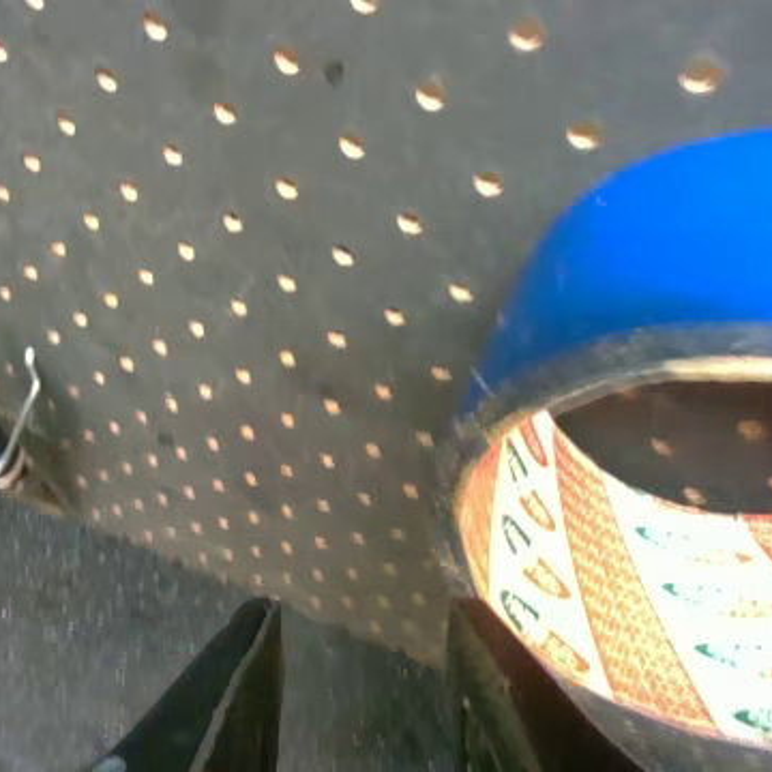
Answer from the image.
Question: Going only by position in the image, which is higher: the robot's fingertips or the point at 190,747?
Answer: In the image, the robot's fingertips appear higher than the point at 190,747.

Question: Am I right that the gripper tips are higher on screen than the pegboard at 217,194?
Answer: No.

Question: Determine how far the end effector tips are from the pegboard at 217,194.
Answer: About 0.10m straight-line.

